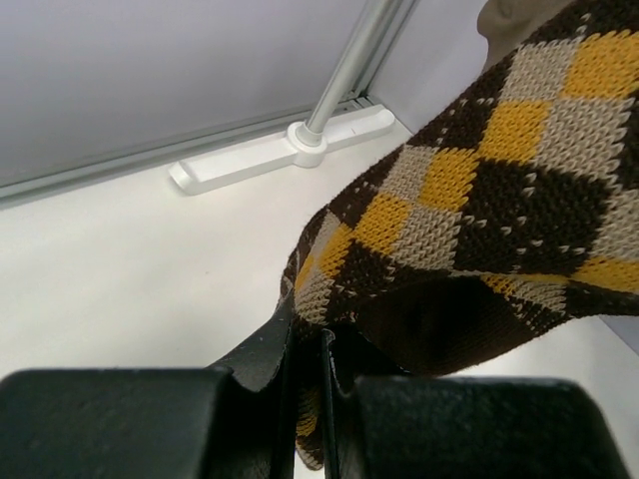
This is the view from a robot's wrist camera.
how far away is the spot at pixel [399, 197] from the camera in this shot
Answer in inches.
~3.2in
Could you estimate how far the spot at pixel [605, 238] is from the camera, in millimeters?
~63mm
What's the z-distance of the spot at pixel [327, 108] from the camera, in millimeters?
~458mm
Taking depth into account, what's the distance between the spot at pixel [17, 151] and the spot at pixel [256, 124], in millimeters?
~281mm
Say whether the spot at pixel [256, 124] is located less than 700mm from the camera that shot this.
yes
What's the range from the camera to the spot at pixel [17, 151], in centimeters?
~38.1cm
